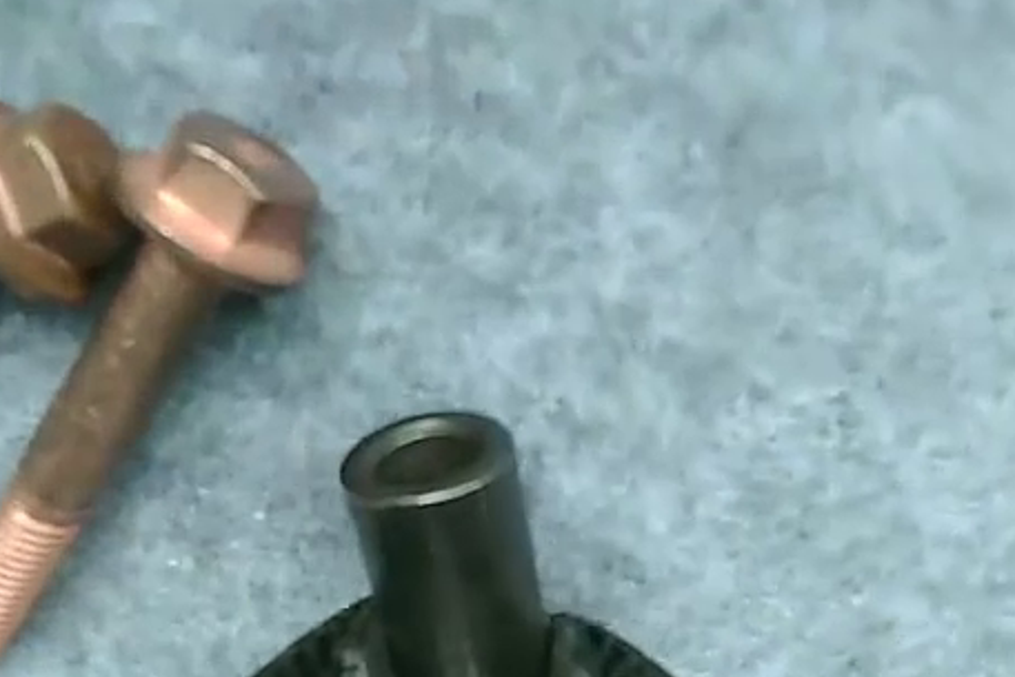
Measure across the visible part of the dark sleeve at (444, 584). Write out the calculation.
Actual size ≈ 1.7 cm
Opposite edges: (378, 601), (533, 562)
Size in pixels = √((533 - 378)² + (601 - 562)²) = 160 px
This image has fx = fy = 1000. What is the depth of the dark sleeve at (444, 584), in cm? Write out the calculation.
Depth = focal length · actual size / size in pixels = 1000 · 1.7 / 160 = 10.6 cm
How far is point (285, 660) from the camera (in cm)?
10.8
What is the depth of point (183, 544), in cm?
12.1
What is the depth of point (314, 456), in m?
0.12
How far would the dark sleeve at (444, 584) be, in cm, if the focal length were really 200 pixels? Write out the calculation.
Depth = focal length · actual size / size in pixels = 200 · 1.7 / 160 = 2.1 cm
